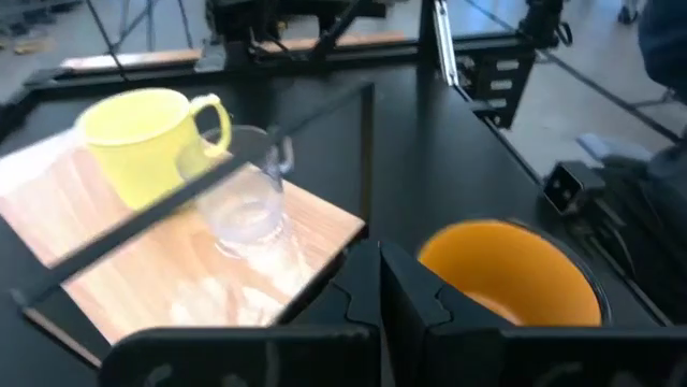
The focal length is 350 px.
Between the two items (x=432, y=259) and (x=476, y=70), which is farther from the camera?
(x=476, y=70)

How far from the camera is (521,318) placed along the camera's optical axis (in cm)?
26.4

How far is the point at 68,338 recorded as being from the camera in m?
0.295

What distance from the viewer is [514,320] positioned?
0.893ft

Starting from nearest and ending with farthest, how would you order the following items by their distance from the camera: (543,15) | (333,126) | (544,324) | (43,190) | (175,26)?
1. (544,324)
2. (43,190)
3. (333,126)
4. (543,15)
5. (175,26)

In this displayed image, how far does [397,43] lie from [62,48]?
3803 mm

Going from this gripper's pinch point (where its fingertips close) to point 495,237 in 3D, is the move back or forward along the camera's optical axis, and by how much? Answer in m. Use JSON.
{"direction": "forward", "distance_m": 0.138}

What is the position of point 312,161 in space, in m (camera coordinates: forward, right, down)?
(0.462, -0.044, -0.047)

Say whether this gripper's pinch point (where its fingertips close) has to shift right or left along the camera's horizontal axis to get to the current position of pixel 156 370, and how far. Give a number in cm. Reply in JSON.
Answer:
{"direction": "left", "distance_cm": 3.0}

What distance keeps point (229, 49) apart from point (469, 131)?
1.501 ft

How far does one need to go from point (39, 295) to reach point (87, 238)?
0.796ft

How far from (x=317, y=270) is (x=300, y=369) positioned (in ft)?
0.826

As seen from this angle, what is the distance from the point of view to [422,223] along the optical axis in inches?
14.72

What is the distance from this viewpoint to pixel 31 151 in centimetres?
41.8

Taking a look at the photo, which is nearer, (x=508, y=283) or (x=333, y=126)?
(x=508, y=283)

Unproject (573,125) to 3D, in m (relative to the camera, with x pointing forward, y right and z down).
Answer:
(2.294, 1.516, -0.477)

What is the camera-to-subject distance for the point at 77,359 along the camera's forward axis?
0.282 m

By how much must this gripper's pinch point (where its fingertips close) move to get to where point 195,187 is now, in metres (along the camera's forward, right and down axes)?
(0.044, -0.077, -0.023)

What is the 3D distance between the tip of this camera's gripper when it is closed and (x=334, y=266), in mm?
194

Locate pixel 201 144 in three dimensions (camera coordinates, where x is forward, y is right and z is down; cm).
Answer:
(27.8, -11.6, -4.2)

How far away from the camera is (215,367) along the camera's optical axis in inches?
1.41

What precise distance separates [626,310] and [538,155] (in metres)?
2.031

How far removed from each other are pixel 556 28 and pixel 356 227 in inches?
27.58

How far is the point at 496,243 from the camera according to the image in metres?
0.250

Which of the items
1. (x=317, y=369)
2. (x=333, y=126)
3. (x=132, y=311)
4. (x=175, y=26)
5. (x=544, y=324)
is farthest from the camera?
(x=175, y=26)

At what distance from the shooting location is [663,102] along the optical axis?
246.7 centimetres

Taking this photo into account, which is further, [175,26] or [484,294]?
[175,26]
